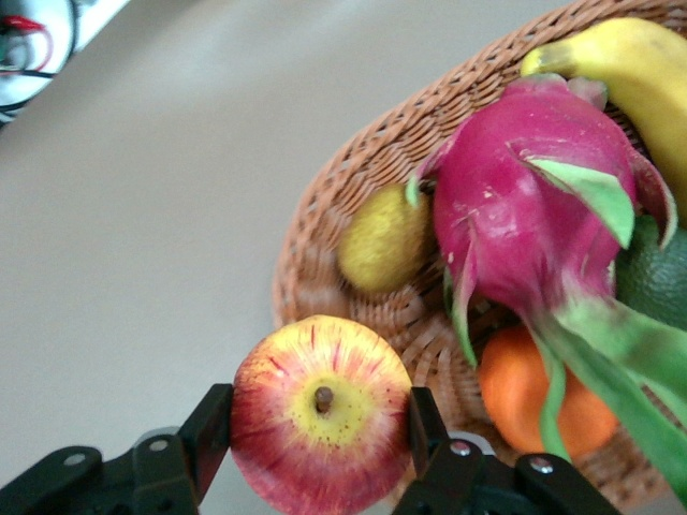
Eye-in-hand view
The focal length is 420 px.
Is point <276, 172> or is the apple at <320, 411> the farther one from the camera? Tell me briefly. Point <276, 172> lies farther out.
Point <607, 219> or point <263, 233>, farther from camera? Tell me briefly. The farther one is point <263, 233>.
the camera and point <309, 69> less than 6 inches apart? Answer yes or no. no
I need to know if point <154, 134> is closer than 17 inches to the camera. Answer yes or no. yes
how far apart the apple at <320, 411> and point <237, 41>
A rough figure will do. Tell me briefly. It comes to 12 inches.
